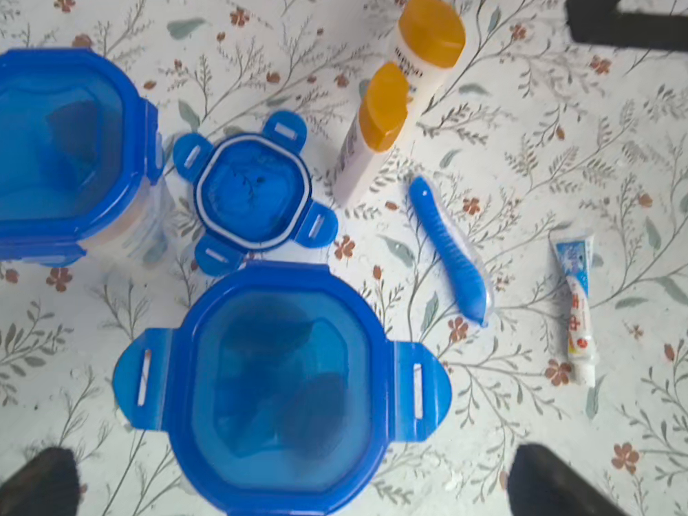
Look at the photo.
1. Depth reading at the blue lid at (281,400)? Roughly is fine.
About 17 cm.
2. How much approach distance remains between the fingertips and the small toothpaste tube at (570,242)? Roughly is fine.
Roughly 22 cm ahead of the tips.
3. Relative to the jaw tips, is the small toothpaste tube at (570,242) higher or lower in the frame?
The small toothpaste tube at (570,242) is higher in the frame.
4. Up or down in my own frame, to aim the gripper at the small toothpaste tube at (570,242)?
The gripper should go down.
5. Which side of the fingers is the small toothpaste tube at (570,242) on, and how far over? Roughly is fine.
19 cm to the right, roughly.
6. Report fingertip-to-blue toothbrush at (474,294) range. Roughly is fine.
Something like 25 cm.
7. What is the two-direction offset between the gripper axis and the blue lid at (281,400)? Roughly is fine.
Go 1 cm to the left and 5 cm down.
